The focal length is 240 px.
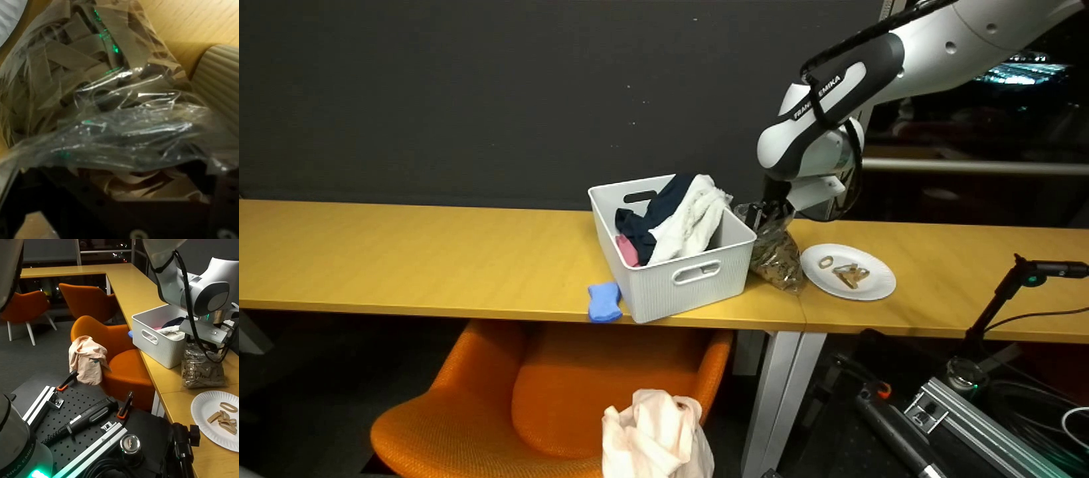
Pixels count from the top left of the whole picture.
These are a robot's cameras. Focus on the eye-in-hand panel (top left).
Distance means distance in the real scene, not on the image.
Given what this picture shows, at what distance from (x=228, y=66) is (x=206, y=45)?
0.053 m

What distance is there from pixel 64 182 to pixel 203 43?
0.208 meters

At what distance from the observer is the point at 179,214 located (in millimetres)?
88

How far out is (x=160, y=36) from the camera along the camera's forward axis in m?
0.240

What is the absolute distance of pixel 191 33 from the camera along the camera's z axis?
24.2 cm

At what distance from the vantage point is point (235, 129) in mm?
182

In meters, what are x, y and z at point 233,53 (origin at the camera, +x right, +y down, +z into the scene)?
(0.090, -0.053, 0.212)

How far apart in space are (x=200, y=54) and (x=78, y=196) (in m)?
0.212

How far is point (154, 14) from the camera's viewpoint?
23.0 centimetres

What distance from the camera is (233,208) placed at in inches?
3.31

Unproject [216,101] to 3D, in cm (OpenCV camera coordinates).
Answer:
(7.7, -1.5, 21.1)

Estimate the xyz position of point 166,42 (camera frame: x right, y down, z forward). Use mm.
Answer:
(45, -74, 244)

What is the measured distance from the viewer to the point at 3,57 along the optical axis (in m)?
0.231

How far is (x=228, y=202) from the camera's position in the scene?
87mm

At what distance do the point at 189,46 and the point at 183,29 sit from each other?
0.017 m

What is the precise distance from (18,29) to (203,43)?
17.8 centimetres

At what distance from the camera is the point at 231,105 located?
0.191m
